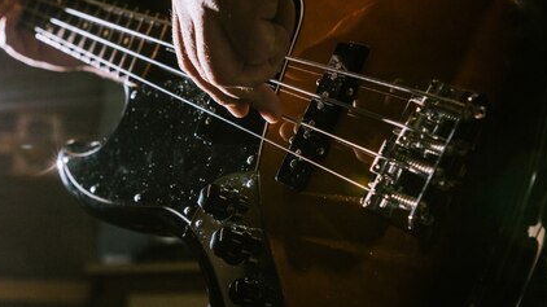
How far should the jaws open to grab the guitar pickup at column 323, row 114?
0.8 in.

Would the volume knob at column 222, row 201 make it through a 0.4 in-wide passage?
Nope.

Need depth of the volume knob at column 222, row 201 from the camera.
20.9 in.

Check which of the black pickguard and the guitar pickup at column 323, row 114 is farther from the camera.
The black pickguard.

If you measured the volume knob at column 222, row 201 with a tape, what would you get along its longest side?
1.3 in.

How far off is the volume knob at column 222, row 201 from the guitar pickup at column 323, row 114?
3.3 in.

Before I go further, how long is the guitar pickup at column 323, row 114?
3.7 in.

